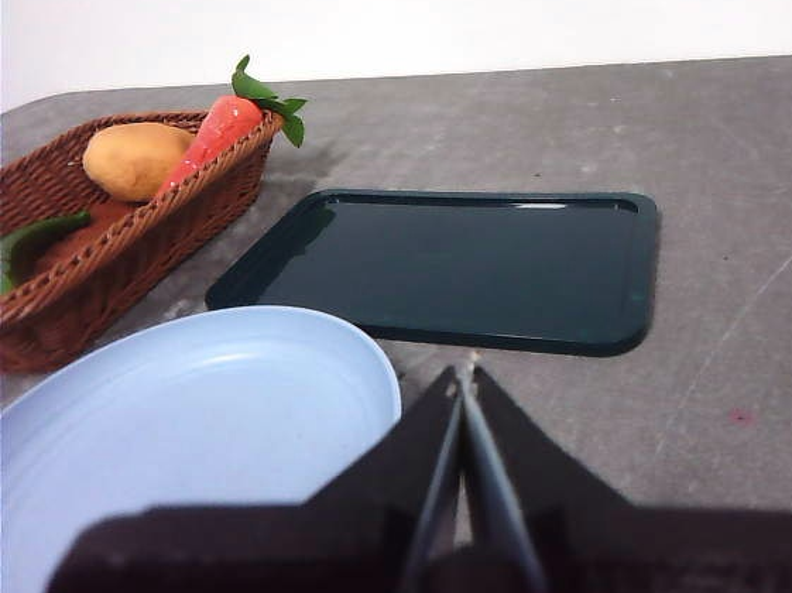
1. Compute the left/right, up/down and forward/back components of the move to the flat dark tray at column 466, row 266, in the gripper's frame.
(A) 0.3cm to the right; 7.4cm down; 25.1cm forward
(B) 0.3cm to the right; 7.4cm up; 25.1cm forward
(A)
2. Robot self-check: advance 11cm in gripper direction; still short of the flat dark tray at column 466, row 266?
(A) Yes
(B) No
(A)
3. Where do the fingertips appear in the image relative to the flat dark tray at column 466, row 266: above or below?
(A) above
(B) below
(B)
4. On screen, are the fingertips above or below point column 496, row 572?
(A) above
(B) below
(A)
